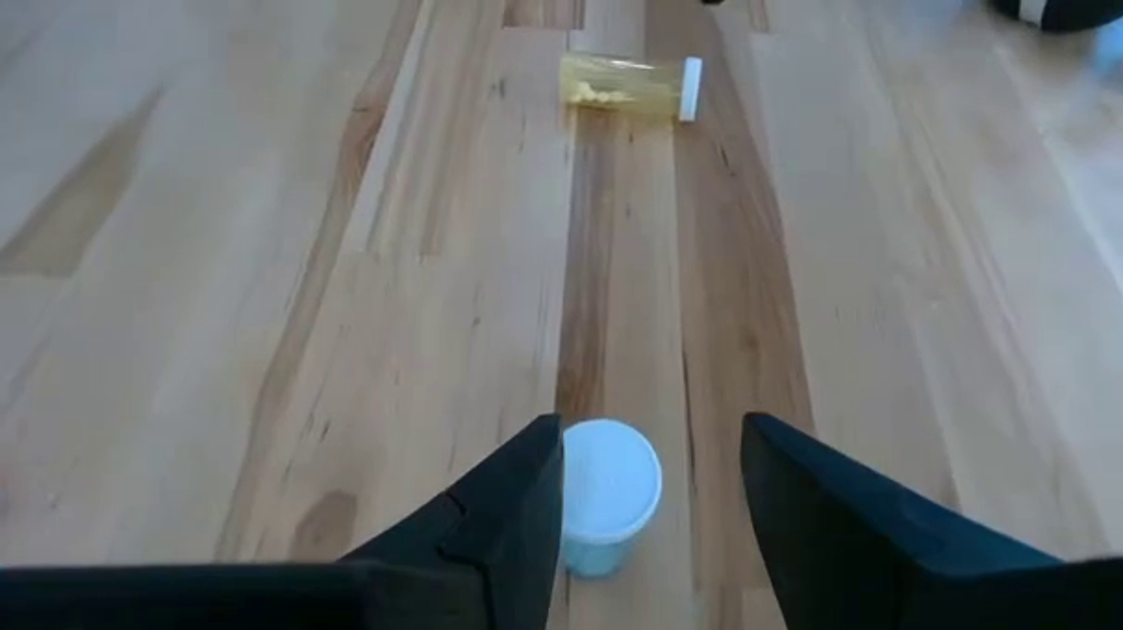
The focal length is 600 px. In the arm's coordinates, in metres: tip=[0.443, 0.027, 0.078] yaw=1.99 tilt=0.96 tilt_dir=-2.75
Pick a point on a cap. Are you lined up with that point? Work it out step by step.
Cap: at (606, 486)
Going straight down, the gripper lands at: (650, 483)
Offset right in the image ≈ -0.009 m
Offset up in the image ≈ 0.000 m
Image right, in the arm's axes = (cos(yaw), sin(yaw)) = (cos(1.99), sin(1.99)) = (-0.407, 0.913)
Image up, in the arm's axes = (-sin(yaw), cos(yaw)) = (-0.913, -0.407)
Move = offset right · image right + offset up · image up = -0.009 · (-0.407, 0.913) + 0.000 · (-0.913, -0.407) = (0.004, -0.008) m
Target = tip + move = (0.443, 0.027) + (0.004, -0.008) = (0.447, 0.019) m
Length of the move = √(0.004² + (-0.008)²) = 0.009 m
Lined up (within 0.02 m)? 0.009 < 0.02, so yes
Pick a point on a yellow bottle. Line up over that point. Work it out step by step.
Yellow bottle: at (630, 84)
Going straight down, the gripper lands at: (650, 483)
Offset right in the image ≈ 0.003 m
Offset up in the image ≈ 0.210 m
Image right, in the arm's axes = (cos(yaw), sin(yaw)) = (cos(1.99), sin(1.99)) = (-0.407, 0.913)
Image up, in the arm's axes = (-sin(yaw), cos(yaw)) = (-0.913, -0.407)
Move = offset right · image right + offset up · image up = 0.003 · (-0.407, 0.913) + 0.210 · (-0.913, -0.407) = (-0.193, -0.083) m
Target = tip + move = (0.443, 0.027) + (-0.193, -0.083) = (0.250, -0.056) m
Length of the move = √((-0.193)² + (-0.083)²) = 0.210 m
Already lined up (within 0.02 m)? 0.210 ≥ 0.02, so no
